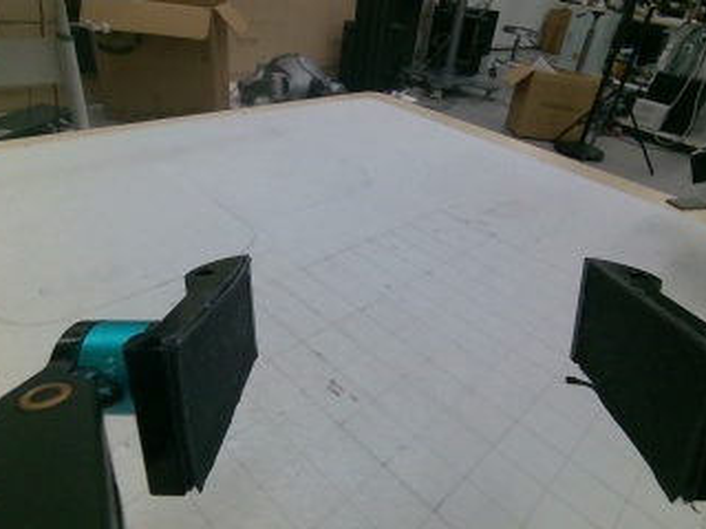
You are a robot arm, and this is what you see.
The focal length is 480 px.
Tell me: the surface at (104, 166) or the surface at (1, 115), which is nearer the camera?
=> the surface at (104, 166)
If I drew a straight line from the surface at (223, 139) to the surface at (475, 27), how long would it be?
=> 3842 millimetres
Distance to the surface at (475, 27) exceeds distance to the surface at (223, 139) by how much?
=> 3246 millimetres
